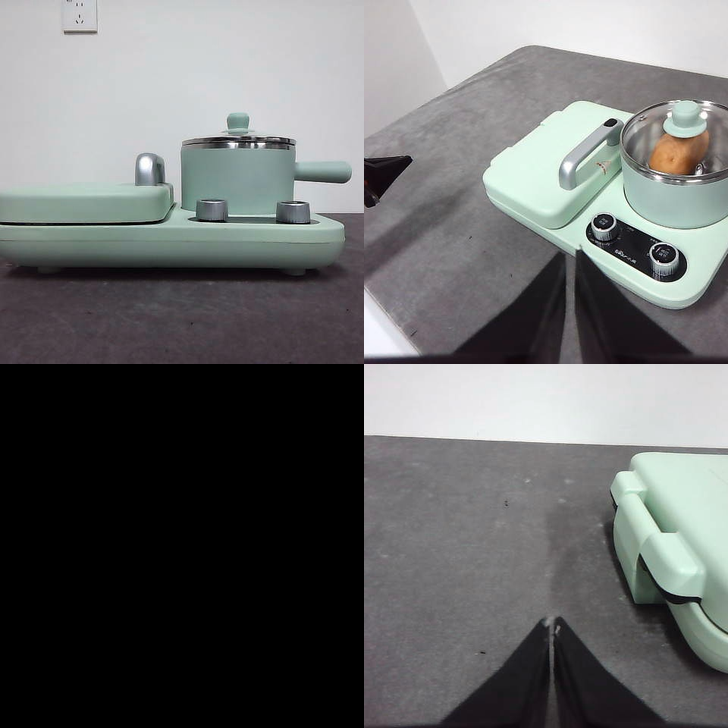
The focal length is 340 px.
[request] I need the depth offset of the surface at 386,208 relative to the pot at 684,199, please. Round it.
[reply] 11 inches
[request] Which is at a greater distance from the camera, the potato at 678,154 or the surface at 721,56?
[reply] the surface at 721,56
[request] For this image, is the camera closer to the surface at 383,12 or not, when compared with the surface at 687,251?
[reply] no
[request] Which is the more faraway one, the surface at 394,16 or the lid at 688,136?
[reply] the surface at 394,16
